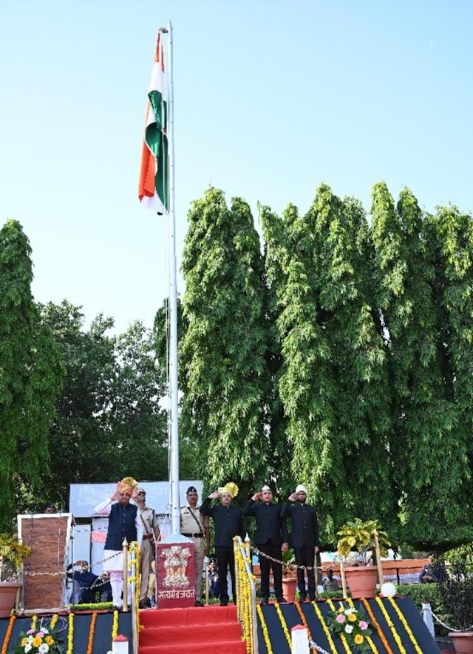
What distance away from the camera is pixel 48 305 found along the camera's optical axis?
2631 centimetres

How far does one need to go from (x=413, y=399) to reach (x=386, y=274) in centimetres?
310

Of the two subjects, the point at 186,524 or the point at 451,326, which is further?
the point at 451,326

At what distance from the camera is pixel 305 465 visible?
1609 centimetres

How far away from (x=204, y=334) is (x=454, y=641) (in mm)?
9893

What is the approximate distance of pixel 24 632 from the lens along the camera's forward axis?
24.7ft

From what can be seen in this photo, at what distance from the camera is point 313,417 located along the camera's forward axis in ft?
53.5

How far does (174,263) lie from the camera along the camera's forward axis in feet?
36.1

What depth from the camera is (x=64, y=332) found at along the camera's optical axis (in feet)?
84.8

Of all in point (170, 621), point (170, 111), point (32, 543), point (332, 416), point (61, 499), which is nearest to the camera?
point (170, 621)

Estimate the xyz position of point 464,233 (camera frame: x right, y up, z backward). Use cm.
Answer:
(565, 231, -1783)

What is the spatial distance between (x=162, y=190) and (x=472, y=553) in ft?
24.8

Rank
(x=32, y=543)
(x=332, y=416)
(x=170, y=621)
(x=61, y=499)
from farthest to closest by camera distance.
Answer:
(x=61, y=499), (x=332, y=416), (x=32, y=543), (x=170, y=621)

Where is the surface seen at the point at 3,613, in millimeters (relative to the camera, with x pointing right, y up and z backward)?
(-2672, -3286, -8250)

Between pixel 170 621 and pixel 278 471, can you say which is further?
pixel 278 471

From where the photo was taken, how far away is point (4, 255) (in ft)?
62.9

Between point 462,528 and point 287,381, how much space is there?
198 inches

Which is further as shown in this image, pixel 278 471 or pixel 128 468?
pixel 128 468

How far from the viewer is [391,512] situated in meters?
16.4

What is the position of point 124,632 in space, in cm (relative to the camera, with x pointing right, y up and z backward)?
(-118, -323, -759)

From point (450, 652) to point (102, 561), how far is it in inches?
200

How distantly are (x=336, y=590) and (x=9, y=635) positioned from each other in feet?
28.1

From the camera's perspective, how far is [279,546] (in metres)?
9.75
